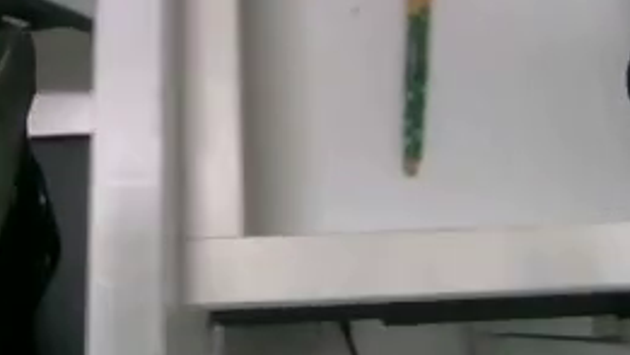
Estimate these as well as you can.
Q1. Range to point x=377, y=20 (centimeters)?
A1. About 37.1 centimeters.

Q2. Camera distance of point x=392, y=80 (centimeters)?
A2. About 36.5 centimeters.

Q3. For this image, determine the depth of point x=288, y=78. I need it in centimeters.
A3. About 36.8 centimeters.

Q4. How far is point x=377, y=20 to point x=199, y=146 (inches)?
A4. About 6.4 inches.

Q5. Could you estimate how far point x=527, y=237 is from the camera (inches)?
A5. About 9.5 inches.

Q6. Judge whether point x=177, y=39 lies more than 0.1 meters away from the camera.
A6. Yes.

